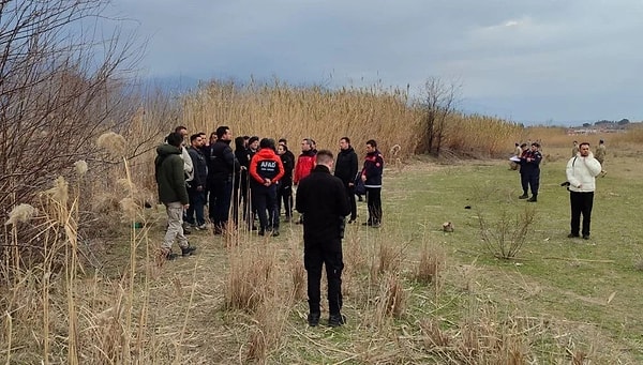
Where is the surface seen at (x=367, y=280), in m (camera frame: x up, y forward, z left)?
(-1.17, 6.82, -0.54)

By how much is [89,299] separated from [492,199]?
44.7 ft

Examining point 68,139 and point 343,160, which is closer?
point 68,139

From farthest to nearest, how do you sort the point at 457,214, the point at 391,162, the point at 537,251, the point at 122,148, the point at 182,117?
the point at 391,162 → the point at 182,117 → the point at 457,214 → the point at 537,251 → the point at 122,148

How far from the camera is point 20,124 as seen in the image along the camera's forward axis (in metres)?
5.32

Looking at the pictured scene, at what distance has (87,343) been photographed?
3.90 meters

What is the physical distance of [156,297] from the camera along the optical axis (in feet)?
19.3

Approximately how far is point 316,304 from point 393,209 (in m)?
8.39

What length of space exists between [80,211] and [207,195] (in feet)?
14.8

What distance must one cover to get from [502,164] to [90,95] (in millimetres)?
30703

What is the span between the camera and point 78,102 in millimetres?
6121

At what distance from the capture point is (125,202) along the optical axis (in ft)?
9.33

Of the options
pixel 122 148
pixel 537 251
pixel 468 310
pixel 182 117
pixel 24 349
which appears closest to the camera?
pixel 122 148

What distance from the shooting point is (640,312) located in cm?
639

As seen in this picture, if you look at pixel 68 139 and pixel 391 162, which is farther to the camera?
pixel 391 162

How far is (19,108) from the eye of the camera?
524 centimetres

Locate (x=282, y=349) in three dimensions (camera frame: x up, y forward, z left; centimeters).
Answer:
(-142, 486, 33)

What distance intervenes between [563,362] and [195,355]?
2960mm

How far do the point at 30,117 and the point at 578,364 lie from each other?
5.18m

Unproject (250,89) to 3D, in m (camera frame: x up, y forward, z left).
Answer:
(3.21, 19.72, 2.45)

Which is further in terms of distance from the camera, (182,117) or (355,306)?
(182,117)

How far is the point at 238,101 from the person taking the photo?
1811cm

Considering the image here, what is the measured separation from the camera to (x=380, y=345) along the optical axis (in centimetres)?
491
